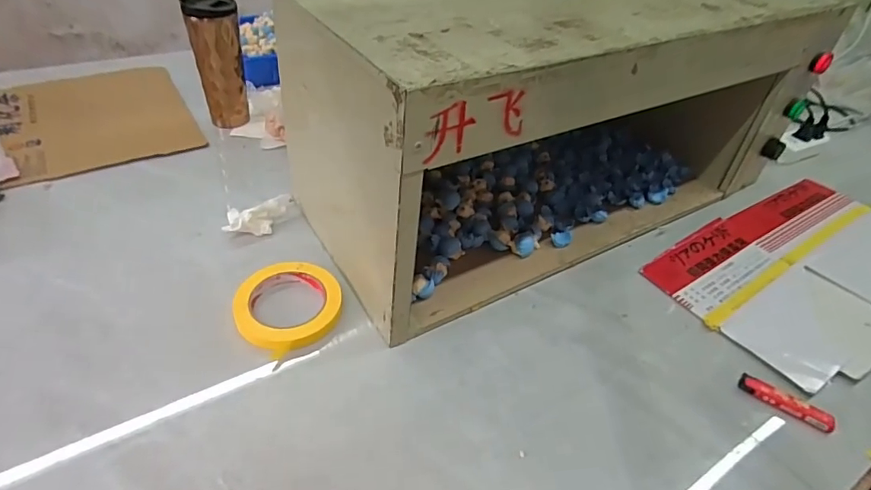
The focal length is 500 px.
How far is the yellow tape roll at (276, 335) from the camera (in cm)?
53.8
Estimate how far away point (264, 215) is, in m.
0.623
